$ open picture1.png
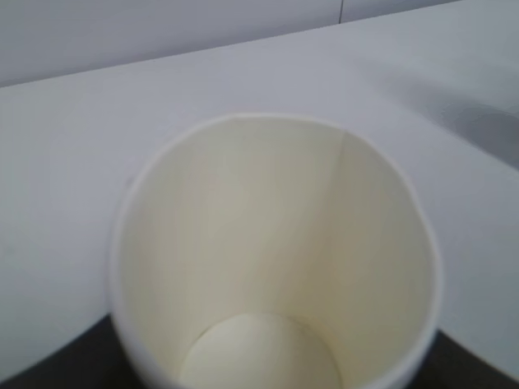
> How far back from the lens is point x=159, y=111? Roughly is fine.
about 29 centimeters
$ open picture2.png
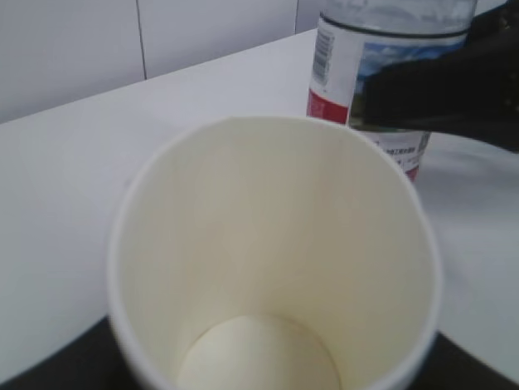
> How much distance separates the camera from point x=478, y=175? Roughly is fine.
about 31 centimeters
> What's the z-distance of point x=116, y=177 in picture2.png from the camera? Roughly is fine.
about 28 centimeters
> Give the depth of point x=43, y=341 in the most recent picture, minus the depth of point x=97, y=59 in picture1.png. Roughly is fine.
-17 centimeters
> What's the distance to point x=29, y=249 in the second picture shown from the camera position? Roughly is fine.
about 22 centimeters
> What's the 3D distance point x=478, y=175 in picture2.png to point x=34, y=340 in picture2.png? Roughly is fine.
about 30 centimeters
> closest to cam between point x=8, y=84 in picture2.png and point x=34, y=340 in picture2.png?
point x=34, y=340 in picture2.png
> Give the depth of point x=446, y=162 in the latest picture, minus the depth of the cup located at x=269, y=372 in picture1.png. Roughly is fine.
18 centimeters
